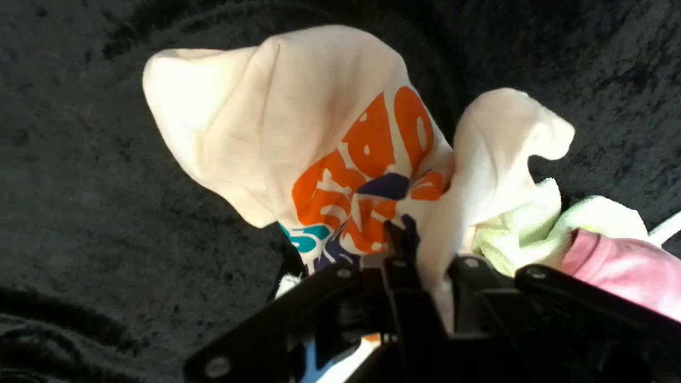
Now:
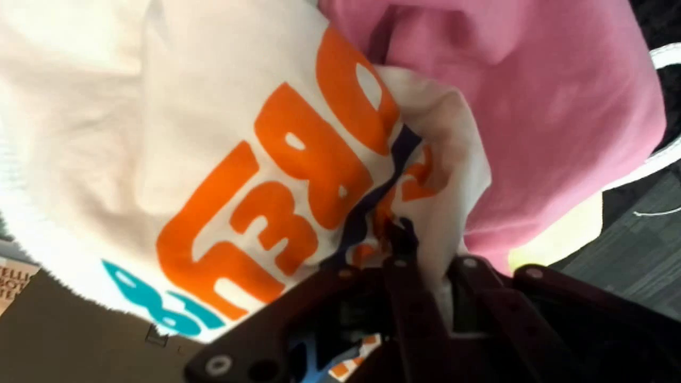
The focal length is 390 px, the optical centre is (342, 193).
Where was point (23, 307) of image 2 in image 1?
out of view
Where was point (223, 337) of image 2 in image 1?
on the gripper
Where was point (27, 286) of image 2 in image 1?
out of view
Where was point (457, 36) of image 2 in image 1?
hidden
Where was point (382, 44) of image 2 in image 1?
hidden
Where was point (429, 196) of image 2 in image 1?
moved
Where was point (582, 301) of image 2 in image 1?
on the gripper
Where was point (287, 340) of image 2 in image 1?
on the gripper
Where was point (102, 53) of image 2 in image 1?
hidden
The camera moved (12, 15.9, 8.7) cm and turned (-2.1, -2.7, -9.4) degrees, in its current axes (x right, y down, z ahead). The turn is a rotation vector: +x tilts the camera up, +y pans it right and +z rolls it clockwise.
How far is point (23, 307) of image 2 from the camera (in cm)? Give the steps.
In image 1: out of view, so can't triangulate
Depth by eye ~ 61.5 cm
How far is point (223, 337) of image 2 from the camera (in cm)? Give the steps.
In image 1: it moves with the camera, so can't triangulate
Depth by eye ~ 9.2 cm
